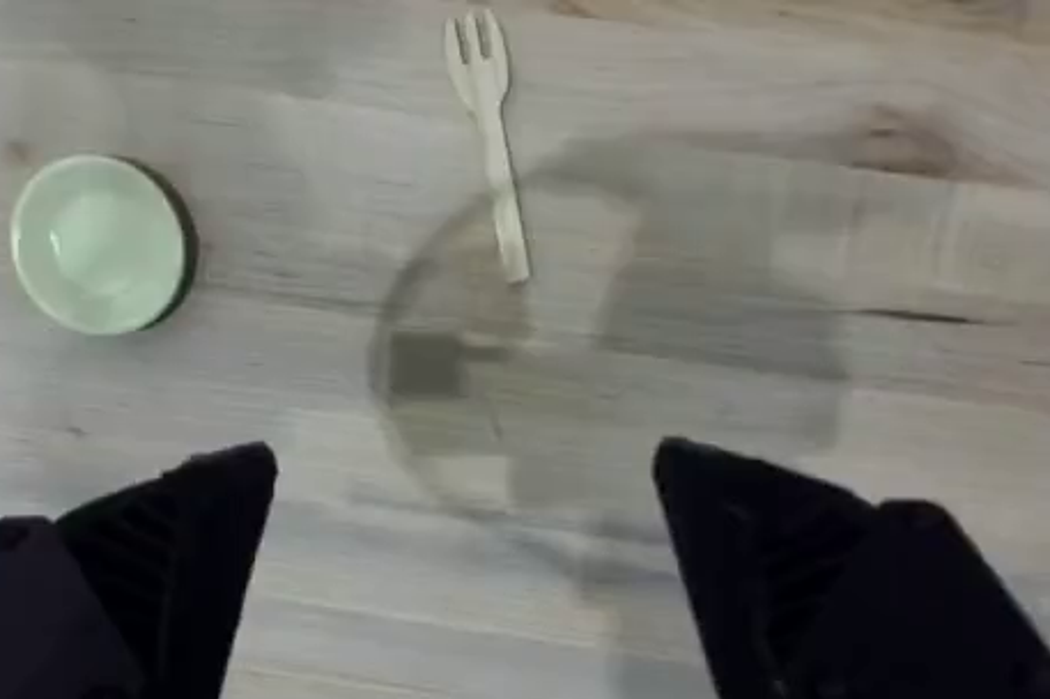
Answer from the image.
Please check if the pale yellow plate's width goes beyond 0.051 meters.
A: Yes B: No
A
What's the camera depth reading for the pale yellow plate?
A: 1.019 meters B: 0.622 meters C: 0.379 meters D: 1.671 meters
C
